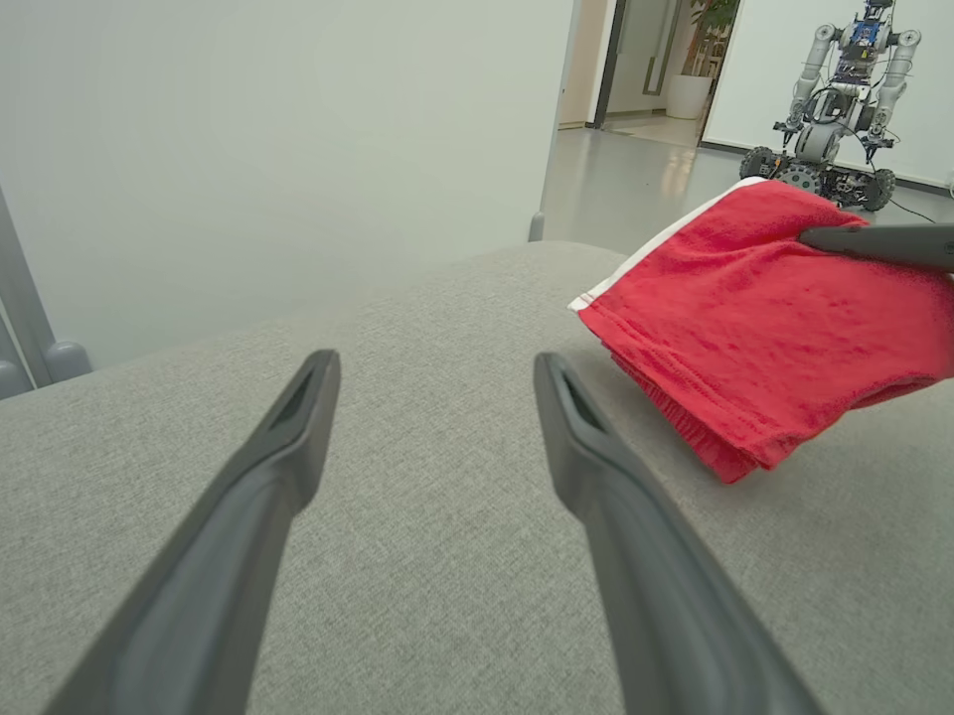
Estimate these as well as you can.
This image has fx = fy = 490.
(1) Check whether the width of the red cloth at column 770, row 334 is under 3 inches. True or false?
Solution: False.
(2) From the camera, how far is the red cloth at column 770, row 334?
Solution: 0.244 meters.
